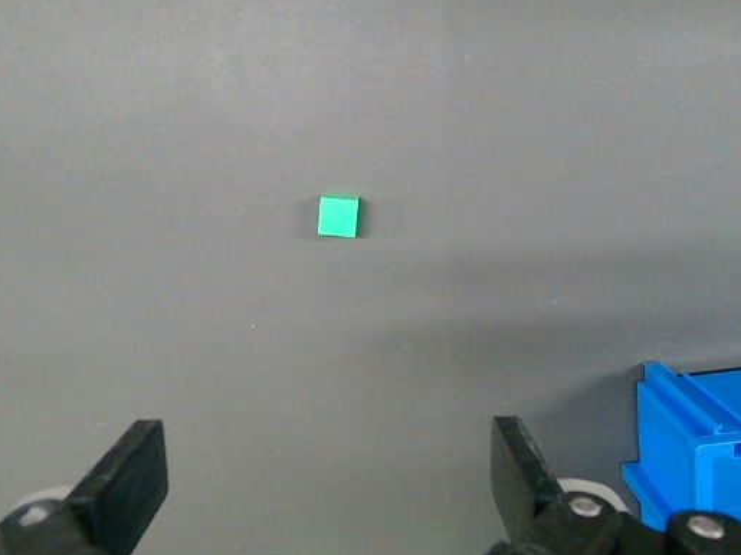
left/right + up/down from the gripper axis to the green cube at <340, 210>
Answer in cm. 1 centimeter left, then 6 centimeters up
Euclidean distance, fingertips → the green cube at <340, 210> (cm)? About 38 centimeters
